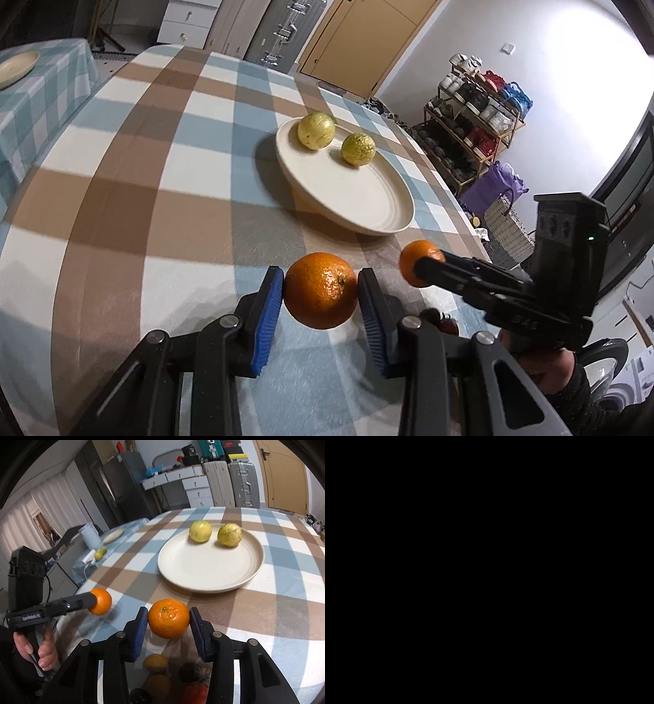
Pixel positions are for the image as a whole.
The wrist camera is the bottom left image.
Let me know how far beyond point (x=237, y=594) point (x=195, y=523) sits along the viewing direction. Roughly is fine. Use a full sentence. Relative to the camera, point (x=195, y=523) is deeper than point (x=237, y=594) by 9 cm.
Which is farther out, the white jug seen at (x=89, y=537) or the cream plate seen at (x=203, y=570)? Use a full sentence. Checking the white jug seen at (x=89, y=537) against the cream plate seen at (x=203, y=570), the farther from the camera turns out to be the white jug.
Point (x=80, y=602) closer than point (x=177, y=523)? yes
